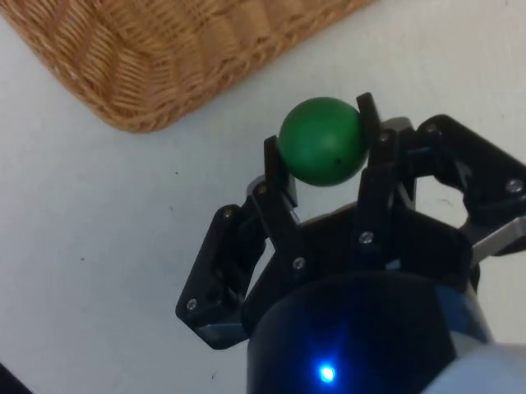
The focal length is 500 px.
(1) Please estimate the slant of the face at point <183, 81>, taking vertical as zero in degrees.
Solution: 24 deg
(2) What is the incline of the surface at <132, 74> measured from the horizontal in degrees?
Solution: 59 deg
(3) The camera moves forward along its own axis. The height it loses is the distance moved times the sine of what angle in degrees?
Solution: 57 deg
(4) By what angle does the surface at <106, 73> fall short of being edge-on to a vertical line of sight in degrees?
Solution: 21 deg
